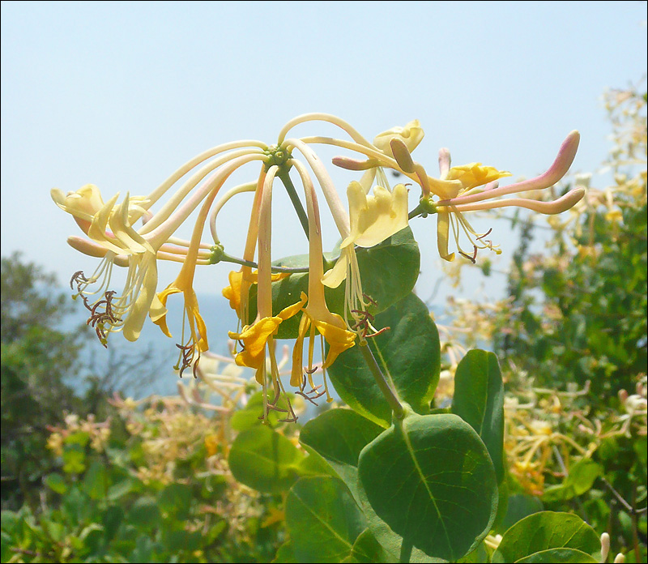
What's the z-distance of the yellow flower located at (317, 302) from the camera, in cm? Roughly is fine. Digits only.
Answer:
18
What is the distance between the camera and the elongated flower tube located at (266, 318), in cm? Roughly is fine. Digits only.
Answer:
18
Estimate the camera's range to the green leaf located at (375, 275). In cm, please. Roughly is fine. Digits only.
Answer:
20
